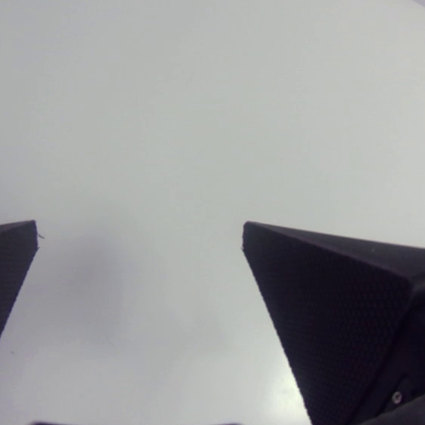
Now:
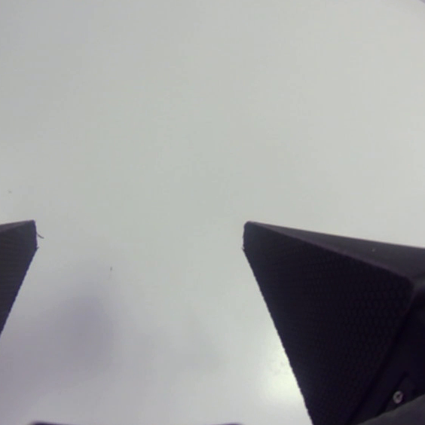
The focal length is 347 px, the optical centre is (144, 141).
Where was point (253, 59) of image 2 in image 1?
[320, 173]
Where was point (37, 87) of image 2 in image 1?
[39, 203]
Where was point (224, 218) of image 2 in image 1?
[260, 400]
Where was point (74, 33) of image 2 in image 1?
[89, 114]
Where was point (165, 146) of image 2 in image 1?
[202, 313]
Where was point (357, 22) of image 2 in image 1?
out of view
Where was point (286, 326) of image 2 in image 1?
on the gripper
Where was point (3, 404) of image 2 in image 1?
out of view
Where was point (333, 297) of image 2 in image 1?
on the gripper
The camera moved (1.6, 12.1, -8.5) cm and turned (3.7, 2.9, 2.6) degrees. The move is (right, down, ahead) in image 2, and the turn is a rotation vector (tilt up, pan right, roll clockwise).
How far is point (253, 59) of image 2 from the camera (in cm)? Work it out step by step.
Match in image 1: (320, 173)
Lens distortion: too large to triangulate
Estimated depth ~ 34.1 cm
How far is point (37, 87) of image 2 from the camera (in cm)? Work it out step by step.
Match in image 1: (39, 203)
Lens distortion: too large to triangulate
Estimated depth ~ 32.9 cm
